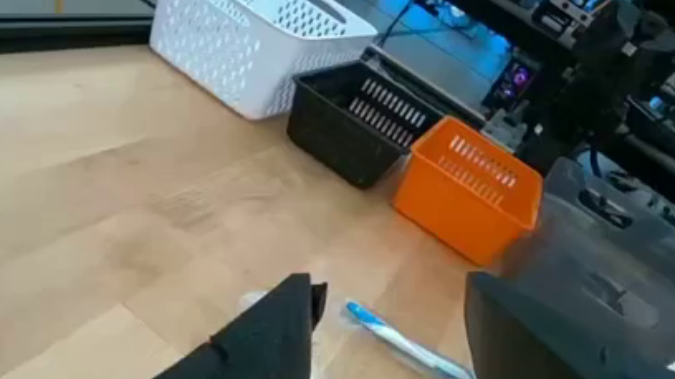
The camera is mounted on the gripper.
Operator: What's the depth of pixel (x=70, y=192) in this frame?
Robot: 0.287 meters
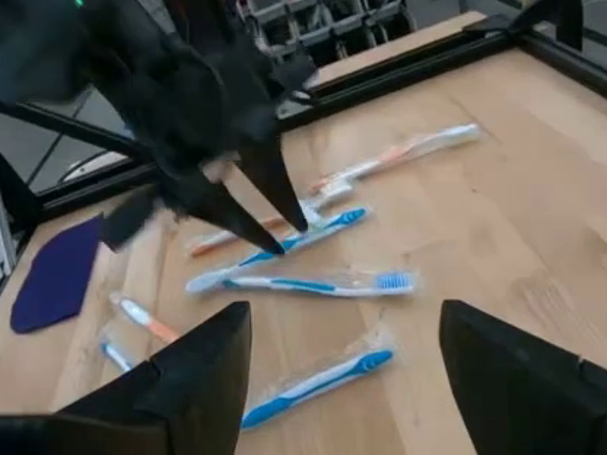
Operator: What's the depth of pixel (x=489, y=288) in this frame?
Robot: 0.346 meters
